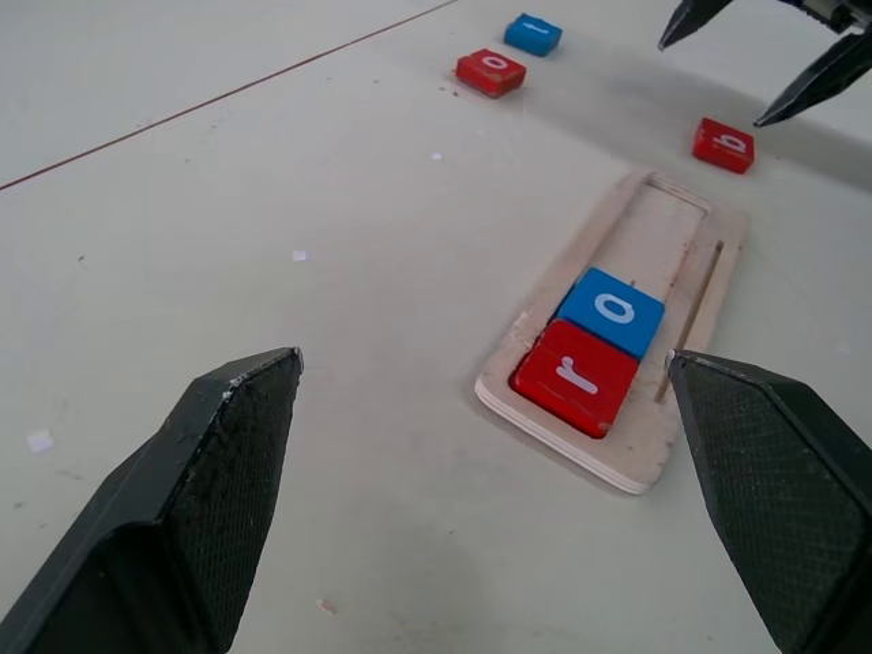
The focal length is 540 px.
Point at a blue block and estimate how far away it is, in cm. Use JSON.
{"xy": [606, 307], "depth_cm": 18.7}
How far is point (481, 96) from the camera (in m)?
0.289
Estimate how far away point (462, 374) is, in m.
0.171
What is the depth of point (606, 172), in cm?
26.3
